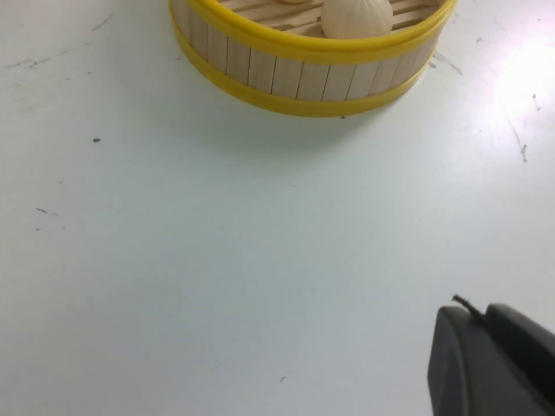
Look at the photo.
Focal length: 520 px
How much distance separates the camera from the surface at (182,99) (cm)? 38 centimeters
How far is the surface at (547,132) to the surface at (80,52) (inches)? 14 inches
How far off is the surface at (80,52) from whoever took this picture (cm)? 40 centimeters
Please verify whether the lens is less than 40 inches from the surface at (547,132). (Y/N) Y
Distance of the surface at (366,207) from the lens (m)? 0.35 meters
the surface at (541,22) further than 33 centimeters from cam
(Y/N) Y
